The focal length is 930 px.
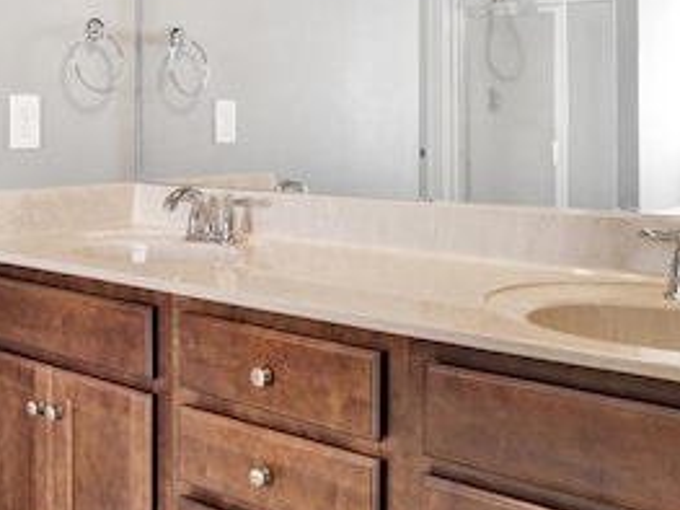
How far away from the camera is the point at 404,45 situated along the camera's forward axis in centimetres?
189

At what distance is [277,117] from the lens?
214cm

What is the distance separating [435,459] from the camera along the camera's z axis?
1279 millimetres

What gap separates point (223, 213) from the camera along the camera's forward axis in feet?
6.83

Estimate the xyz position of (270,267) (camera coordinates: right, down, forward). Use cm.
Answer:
(-13, 2, 172)

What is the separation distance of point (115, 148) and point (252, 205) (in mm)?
434

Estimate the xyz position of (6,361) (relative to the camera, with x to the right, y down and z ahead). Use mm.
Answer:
(-675, 214, 1842)

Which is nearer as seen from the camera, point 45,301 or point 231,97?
point 45,301

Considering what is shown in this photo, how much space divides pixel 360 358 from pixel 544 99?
2.35 feet

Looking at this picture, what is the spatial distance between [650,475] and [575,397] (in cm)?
11

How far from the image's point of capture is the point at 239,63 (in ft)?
7.23

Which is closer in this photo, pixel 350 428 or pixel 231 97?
pixel 350 428

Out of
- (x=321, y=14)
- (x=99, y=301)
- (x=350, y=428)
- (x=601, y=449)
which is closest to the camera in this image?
(x=601, y=449)

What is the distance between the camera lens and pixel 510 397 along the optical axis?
1196mm

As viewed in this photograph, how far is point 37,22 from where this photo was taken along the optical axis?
205 cm

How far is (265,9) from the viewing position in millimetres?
2154

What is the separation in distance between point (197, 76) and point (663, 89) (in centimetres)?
110

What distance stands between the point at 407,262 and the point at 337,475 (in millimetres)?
539

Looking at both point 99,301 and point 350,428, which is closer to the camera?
point 350,428

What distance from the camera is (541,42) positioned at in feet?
5.81

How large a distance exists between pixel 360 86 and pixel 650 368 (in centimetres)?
105

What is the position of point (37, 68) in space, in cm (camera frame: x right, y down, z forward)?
(-71, -43, 206)

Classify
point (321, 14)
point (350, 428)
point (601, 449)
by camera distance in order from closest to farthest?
point (601, 449) < point (350, 428) < point (321, 14)
